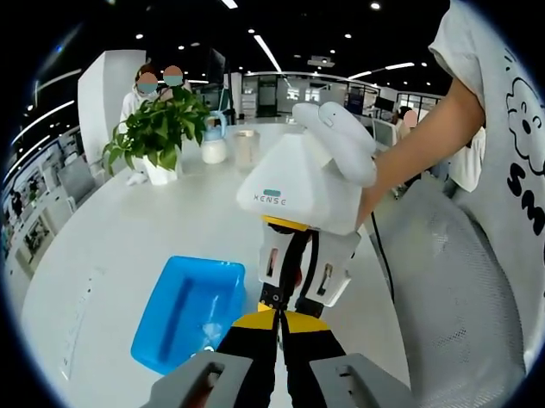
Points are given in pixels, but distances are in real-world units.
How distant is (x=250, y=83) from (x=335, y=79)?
262.8cm

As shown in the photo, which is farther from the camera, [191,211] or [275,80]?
[275,80]

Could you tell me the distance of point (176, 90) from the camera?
0.441 metres

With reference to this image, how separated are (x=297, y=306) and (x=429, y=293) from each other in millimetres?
225

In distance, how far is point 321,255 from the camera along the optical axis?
13.8 cm

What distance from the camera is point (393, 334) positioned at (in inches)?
6.57

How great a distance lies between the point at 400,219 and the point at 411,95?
6.288 m

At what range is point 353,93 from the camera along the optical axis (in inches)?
179.66

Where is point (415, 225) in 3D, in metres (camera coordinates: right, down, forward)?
(0.249, 0.033, 0.244)

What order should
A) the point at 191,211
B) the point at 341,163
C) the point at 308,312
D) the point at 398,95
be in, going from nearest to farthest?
the point at 341,163 < the point at 308,312 < the point at 191,211 < the point at 398,95

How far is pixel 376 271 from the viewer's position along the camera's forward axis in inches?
10.52

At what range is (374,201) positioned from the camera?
0.153m

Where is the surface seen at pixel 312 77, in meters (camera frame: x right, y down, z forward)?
(1.164, -3.982, 4.517)

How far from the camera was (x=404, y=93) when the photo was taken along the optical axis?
3.893 meters

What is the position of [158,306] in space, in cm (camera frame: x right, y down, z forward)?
(-15.9, 13.4, 18.2)

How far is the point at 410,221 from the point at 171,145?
0.628m

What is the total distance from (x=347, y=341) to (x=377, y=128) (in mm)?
2124

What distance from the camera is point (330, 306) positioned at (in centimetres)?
13.2

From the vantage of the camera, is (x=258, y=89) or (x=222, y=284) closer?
(x=222, y=284)

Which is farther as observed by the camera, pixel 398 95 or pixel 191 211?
pixel 398 95

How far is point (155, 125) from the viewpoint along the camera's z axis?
41.1 cm

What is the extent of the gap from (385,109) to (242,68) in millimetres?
4163

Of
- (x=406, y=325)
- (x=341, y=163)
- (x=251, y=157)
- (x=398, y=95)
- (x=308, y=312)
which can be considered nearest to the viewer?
(x=341, y=163)
